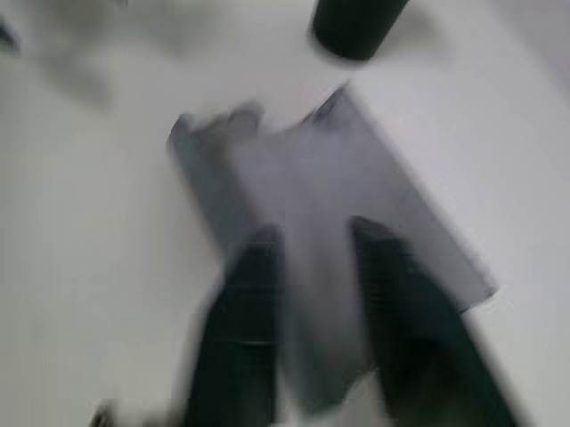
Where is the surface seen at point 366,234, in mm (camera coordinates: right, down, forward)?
(22, 5, 89)

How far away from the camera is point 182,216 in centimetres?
18.8

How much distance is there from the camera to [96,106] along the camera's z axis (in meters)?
0.21

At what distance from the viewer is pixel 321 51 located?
0.29 m

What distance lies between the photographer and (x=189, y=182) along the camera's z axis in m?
0.19

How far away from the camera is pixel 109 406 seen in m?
0.14

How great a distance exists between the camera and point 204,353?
0.06 metres

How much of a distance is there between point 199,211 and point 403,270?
13.8cm

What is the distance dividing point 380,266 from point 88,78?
0.717ft

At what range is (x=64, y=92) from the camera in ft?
0.68

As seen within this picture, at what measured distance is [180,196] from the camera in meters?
0.19

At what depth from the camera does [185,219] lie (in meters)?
0.19

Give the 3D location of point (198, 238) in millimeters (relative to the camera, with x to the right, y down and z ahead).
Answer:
(-43, 13, 182)

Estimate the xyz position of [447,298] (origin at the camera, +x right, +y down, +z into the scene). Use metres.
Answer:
(0.031, 0.016, 0.065)
